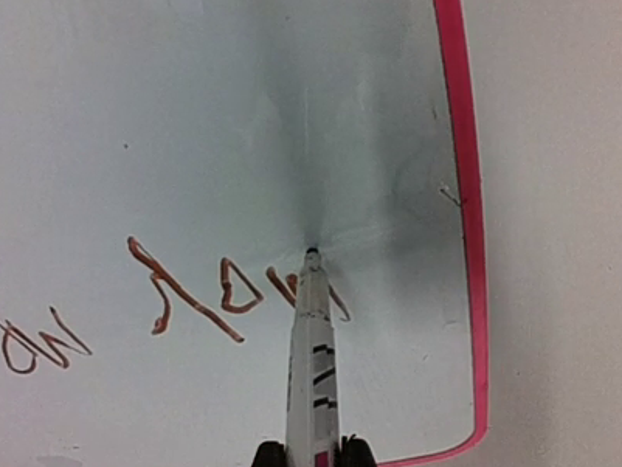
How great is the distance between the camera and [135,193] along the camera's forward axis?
136 millimetres

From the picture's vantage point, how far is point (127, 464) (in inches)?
9.63

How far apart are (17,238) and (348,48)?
11.2 centimetres

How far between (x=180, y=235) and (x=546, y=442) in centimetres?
21.7

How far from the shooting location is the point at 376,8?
0.340ft

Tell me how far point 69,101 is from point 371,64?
0.238 ft

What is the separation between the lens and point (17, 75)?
0.368 feet

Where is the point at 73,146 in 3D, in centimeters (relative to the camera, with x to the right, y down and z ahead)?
(-6.1, -2.1, 12.6)

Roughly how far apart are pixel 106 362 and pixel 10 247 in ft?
0.19

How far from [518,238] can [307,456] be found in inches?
9.76

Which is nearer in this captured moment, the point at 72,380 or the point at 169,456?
the point at 72,380

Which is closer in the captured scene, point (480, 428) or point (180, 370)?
point (180, 370)

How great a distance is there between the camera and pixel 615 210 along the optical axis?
291 mm

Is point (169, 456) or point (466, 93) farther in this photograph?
point (169, 456)

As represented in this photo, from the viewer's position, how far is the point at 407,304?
6.37 inches

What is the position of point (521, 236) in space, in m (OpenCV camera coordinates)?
(0.125, 0.003, 0.300)

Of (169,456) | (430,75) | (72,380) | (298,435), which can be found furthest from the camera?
(169,456)

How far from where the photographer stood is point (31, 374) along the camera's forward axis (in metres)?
0.19

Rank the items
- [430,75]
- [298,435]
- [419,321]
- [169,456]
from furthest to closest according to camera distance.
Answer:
[169,456] → [419,321] → [430,75] → [298,435]

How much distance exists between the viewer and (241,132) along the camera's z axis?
0.12 m

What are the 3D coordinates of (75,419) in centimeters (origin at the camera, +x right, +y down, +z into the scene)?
(-10.6, 8.5, 21.6)

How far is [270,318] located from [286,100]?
0.247ft

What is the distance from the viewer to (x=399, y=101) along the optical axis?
11.8 centimetres
